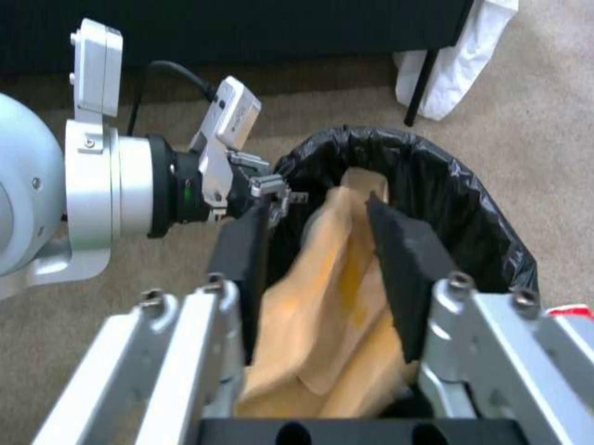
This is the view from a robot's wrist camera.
what is distance of the spot at pixel (223,120) to the camera
Round it. Say it as you would aloud.
twenty-five centimetres
Estimate the distance from the camera to the spot at pixel (238,110). Round it. Say it as you would aloud.
twenty-six centimetres
Let me know the depth of the spot at pixel (227,112). Round it. Say it as you would aloud.
twenty-five centimetres
What is the true 3D distance from the spot at pixel (238,110) to the spot at pixel (227,112)? Round it. Say it as you would aloud.
one centimetre
